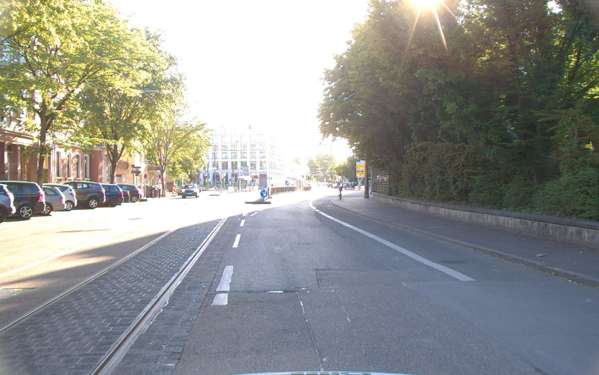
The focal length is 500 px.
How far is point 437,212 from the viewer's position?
2270 centimetres

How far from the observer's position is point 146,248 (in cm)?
1241

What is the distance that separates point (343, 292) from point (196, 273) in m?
2.90

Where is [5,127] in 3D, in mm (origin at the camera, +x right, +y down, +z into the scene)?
(-17424, -3126, 29319)

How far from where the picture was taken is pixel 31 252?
12073 mm

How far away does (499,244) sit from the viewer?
40.9 ft

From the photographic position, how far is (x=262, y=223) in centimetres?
1955

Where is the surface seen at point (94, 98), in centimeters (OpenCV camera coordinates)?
(-1542, -601, 3698)

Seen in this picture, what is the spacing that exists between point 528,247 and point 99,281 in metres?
9.21

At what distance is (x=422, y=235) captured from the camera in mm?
15647

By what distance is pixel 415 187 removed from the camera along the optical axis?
3117 cm

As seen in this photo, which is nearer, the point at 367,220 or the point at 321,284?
the point at 321,284

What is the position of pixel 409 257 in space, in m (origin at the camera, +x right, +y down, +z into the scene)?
(2.30, 1.52, 11.06)

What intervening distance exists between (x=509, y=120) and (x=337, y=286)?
1189 centimetres

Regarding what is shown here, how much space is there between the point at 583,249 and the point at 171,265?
8834 mm

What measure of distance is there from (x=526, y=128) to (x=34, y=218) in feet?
72.0

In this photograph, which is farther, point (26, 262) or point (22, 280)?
point (26, 262)

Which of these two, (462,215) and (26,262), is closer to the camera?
(26,262)

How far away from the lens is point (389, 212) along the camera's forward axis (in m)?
26.5

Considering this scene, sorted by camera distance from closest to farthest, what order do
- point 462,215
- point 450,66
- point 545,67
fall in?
point 545,67 < point 450,66 < point 462,215

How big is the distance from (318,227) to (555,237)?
778 centimetres

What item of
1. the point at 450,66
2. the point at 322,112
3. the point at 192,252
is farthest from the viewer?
the point at 322,112

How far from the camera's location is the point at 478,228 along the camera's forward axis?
16299 millimetres
